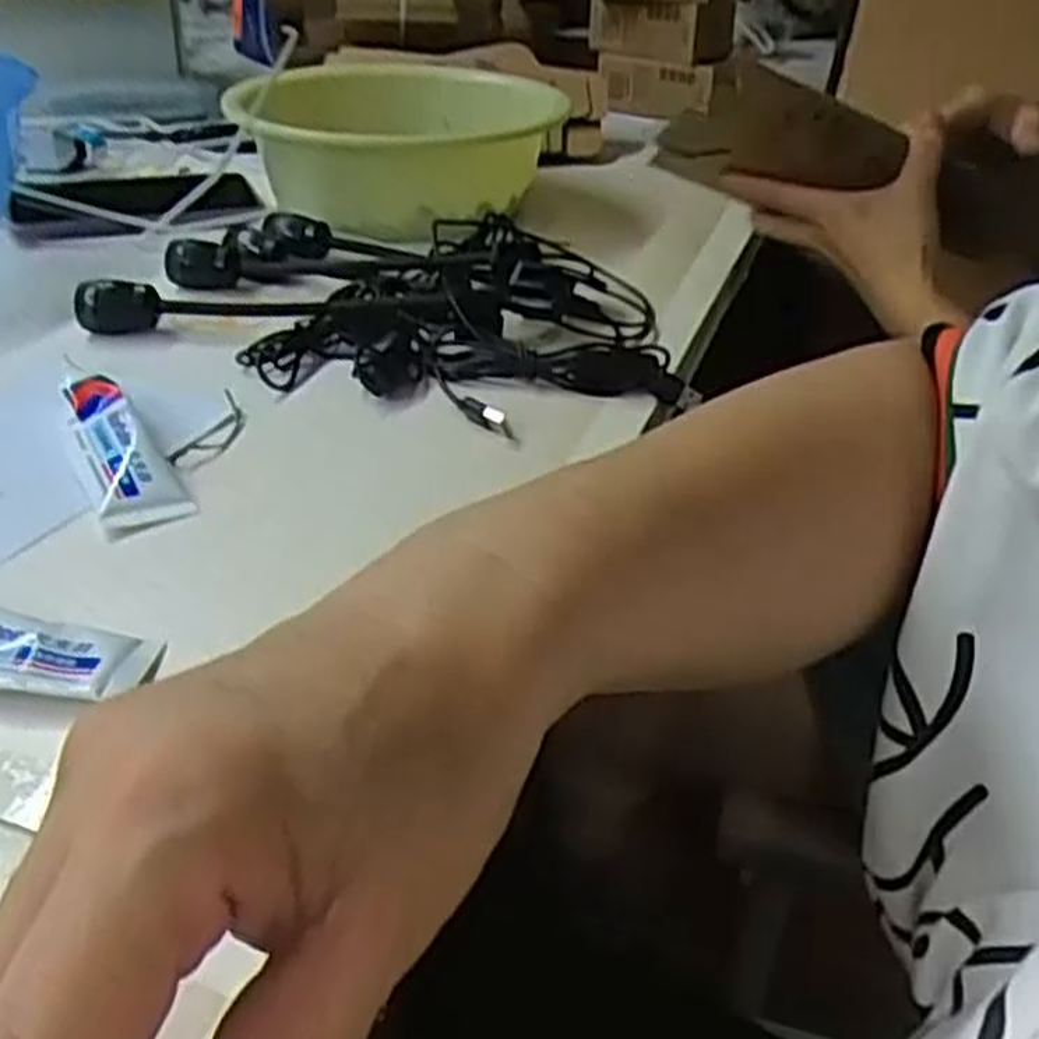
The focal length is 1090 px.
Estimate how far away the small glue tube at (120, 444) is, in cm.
48.1
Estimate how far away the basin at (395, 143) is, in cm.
78.1
